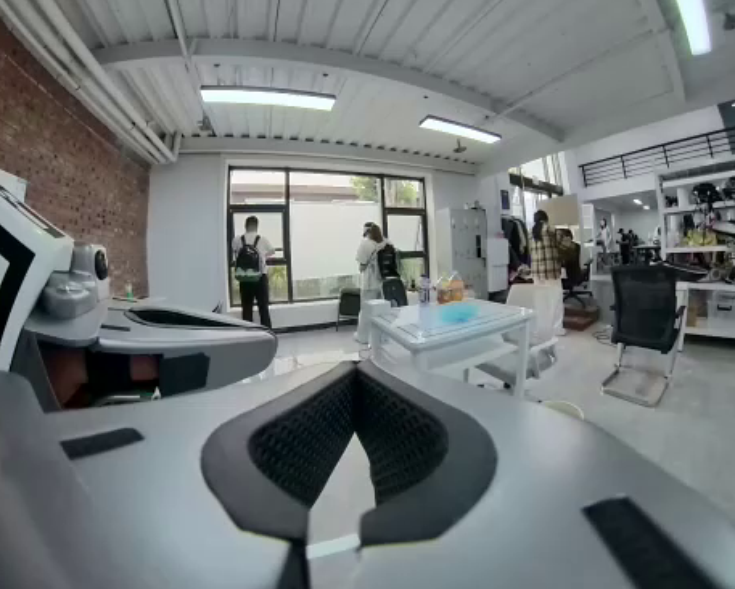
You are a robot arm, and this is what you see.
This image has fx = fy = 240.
Prompt: Which of the two, point <354, 24> or point <234, 185>, is further from the camera?
Response: point <234, 185>

Prompt: Which of the two, point <282, 39> or point <303, 134>, is further from the camera?
Response: point <303, 134>

Prompt: Which of the two, point <555, 103> or point <235, 197>, is further from the camera?
Response: point <235, 197>

Prompt: Depth of point <544, 181> from the viewer, in m?
Response: around 4.85 m

Prompt: If you measured straight from point <354, 24> to point <555, 103> with a ruler, what would you get, in m?
Response: around 2.65 m

